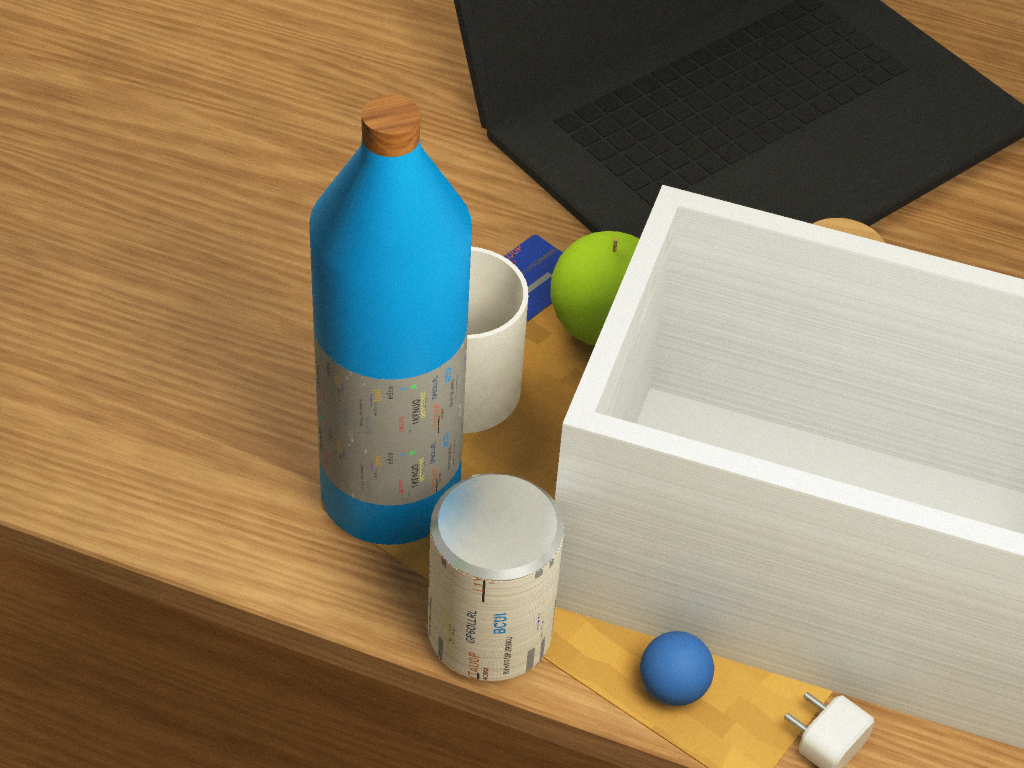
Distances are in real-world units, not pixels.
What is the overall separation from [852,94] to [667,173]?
0.571 feet

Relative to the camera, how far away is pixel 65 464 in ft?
4.051

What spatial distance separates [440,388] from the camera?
111.0 centimetres

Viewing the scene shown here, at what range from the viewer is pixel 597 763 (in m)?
1.865

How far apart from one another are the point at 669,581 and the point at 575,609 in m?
0.076

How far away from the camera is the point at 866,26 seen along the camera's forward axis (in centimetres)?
154.1

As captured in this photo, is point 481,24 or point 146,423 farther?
point 481,24

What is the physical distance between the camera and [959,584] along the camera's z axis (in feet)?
3.421

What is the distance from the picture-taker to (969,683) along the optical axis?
1.102 meters

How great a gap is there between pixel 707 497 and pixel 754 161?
1.447 feet

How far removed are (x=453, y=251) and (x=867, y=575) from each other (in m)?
0.285

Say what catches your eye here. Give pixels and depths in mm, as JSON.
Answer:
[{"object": "charger", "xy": [833, 732], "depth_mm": 1101}, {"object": "ball", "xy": [677, 668], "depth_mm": 1109}]

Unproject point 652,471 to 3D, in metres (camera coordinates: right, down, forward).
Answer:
(0.076, 0.047, 1.058)

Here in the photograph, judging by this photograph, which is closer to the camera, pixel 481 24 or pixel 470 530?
pixel 470 530

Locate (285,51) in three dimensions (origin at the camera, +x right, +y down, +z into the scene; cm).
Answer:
(-17.5, -25.6, 150.8)

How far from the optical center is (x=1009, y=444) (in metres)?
1.224

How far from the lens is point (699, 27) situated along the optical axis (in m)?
1.530

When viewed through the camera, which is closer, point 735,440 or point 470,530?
point 470,530
